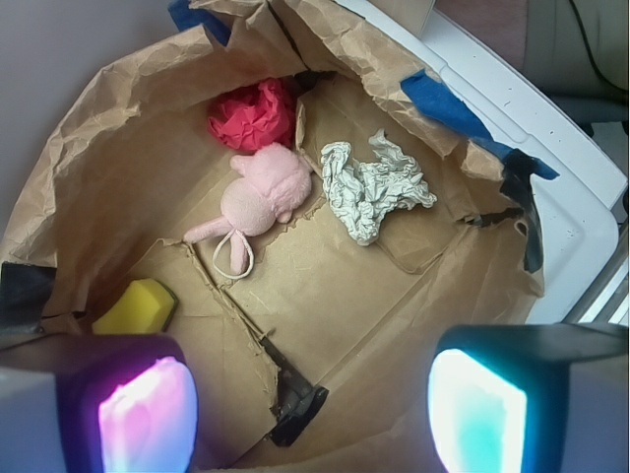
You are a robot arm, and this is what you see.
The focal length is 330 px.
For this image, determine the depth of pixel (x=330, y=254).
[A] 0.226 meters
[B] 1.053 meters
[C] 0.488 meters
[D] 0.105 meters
A
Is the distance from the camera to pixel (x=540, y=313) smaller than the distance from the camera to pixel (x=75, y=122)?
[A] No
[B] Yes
A
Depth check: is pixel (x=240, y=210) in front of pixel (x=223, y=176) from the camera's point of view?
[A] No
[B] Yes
B
